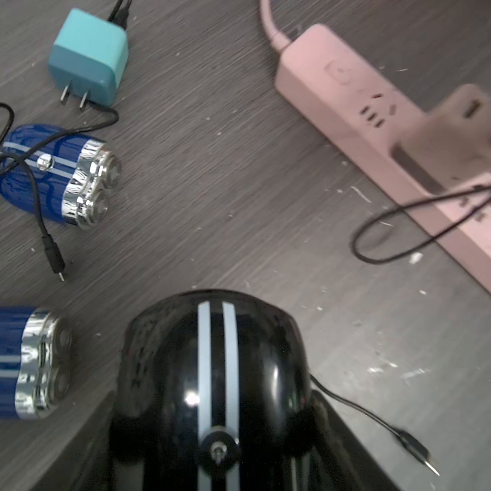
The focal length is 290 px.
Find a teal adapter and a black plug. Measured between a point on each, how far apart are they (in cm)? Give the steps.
Teal adapter: pixel (91, 52), depth ≈ 18.9 cm
Black plug: pixel (51, 249), depth ≈ 17.6 cm
Difference across the image ≈ 12.3 cm
Depth difference = 18.9 − 17.6 = 1.3 cm
Straight-line distance = √(difference across the image² + depth difference²) = √(12.3² + 1.3²) = 12.4 cm
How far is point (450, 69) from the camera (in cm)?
23.6
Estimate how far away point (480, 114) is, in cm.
14.5
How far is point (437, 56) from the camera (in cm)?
23.8
